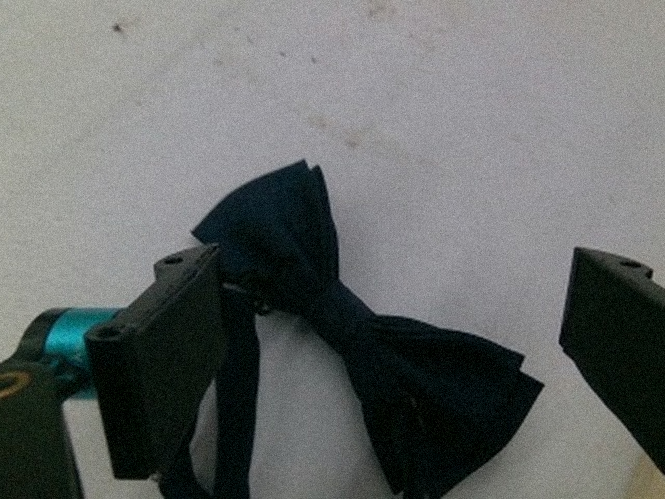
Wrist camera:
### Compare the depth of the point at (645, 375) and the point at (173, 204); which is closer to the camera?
The point at (645, 375) is closer to the camera.

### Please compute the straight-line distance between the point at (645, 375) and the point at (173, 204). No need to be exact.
About 0.15 meters apart.

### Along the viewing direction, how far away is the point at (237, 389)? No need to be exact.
The point at (237, 389) sits about 0.14 meters away.

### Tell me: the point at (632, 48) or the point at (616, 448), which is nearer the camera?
The closer one is the point at (616, 448).

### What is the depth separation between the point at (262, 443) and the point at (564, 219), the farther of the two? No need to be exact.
0.03 meters.

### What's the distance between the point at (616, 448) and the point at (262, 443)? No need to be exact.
It comes to 0.11 meters.

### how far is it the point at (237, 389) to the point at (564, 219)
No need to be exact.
0.13 meters or so.

